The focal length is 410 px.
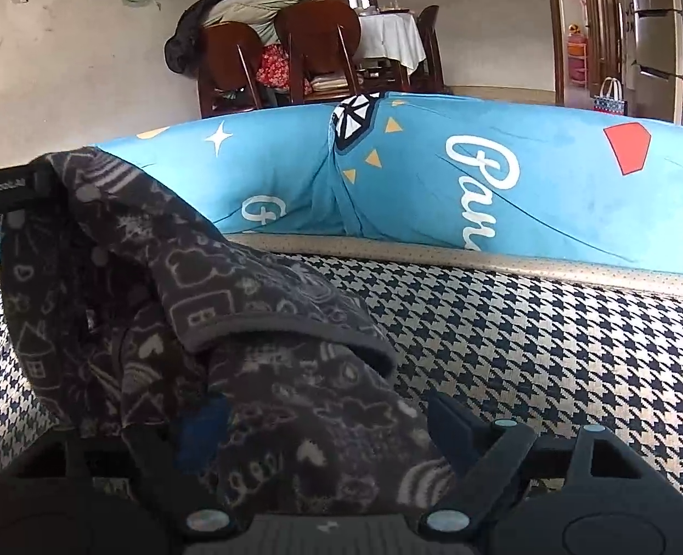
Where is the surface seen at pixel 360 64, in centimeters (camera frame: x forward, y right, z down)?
(168.6, 9.1, -97.1)

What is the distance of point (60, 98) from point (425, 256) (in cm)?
142.1

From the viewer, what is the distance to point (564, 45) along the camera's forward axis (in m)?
3.169

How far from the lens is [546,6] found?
115.88 inches

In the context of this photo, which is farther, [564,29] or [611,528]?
[564,29]

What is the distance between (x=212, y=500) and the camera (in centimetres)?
5.9

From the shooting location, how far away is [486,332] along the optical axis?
1.160 feet

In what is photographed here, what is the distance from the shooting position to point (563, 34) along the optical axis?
10.104ft

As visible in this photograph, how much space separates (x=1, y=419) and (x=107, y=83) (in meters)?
1.455

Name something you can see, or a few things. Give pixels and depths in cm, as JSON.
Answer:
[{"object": "houndstooth sofa seat", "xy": [571, 340], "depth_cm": 32.5}]

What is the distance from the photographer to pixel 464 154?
1.416 feet

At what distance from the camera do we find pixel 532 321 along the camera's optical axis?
13.94 inches

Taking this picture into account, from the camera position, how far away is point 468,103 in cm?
43.2

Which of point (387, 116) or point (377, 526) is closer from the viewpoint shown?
point (377, 526)

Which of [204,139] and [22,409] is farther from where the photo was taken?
[204,139]

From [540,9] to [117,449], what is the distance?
4.408 meters

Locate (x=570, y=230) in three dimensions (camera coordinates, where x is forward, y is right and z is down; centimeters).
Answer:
(40.6, 25.7, -5.7)

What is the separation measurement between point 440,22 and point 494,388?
4099 mm
